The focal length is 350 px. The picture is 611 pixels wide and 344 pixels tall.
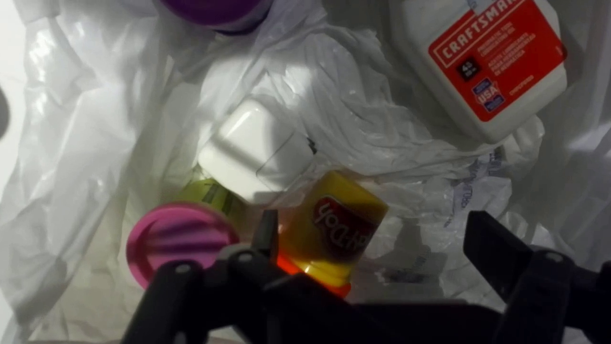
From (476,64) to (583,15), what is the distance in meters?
0.045

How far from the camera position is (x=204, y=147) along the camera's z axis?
0.173 meters

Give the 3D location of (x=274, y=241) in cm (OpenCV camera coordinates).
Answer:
(-1.3, 2.6, 13.4)

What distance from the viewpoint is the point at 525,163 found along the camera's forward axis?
0.182m

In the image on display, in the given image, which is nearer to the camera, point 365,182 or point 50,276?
point 50,276

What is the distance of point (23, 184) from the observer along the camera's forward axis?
0.449ft

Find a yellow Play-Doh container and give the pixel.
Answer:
(334, 224)

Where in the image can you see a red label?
(496, 67)

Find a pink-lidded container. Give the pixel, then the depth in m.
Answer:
[182, 239], 0.156 m

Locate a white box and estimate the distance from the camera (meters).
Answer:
(259, 148), 0.168 meters

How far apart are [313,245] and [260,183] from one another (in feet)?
0.130

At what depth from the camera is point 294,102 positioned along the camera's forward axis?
18.6 cm

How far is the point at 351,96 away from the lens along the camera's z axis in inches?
7.32

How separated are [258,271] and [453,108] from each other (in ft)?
0.392

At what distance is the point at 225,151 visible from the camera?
0.168 m

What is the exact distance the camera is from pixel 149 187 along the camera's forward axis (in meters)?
0.186

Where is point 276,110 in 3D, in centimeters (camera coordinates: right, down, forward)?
(-1.5, -3.1, 17.1)

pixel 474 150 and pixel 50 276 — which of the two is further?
pixel 474 150

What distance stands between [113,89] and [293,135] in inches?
3.04

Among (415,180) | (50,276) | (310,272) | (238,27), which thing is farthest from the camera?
(415,180)

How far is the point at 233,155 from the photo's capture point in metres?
0.169
